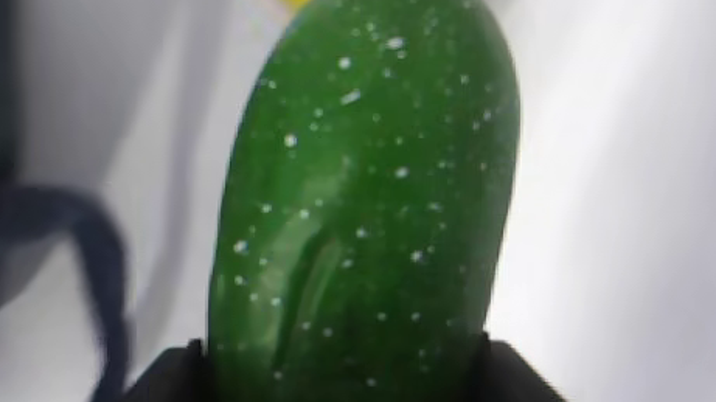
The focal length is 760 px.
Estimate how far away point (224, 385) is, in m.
0.112
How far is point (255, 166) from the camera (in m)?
0.109
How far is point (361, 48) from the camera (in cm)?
10.5
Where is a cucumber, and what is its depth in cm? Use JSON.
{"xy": [371, 169], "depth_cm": 10.2}
